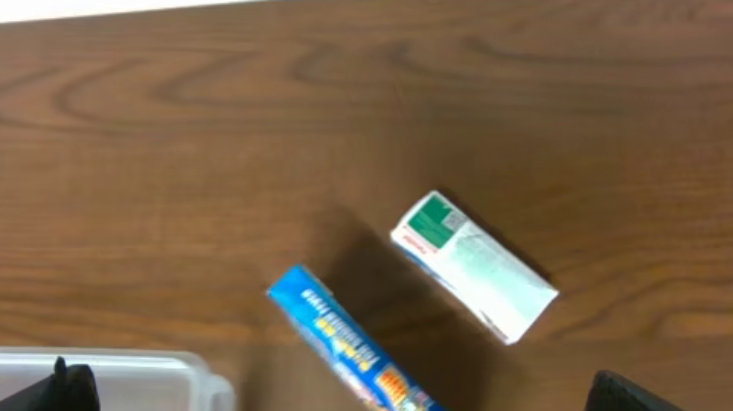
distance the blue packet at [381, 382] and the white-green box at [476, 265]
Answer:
0.131 m
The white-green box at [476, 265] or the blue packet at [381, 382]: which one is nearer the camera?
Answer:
the blue packet
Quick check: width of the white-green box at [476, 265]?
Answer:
0.053 m
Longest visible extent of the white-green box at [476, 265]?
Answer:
0.120 m
